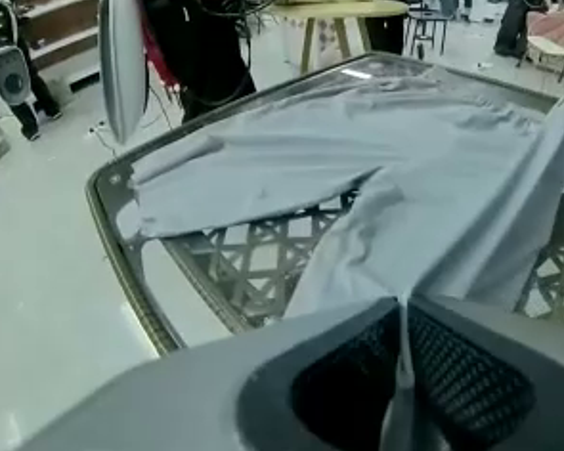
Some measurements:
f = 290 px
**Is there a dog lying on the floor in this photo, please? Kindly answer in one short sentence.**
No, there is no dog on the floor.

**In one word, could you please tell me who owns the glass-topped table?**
Unknown

**which one is more distant the point at (255,201) or the point at (259,96)**
point at (259,96)

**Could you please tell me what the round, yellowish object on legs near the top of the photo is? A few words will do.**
A small table or stool

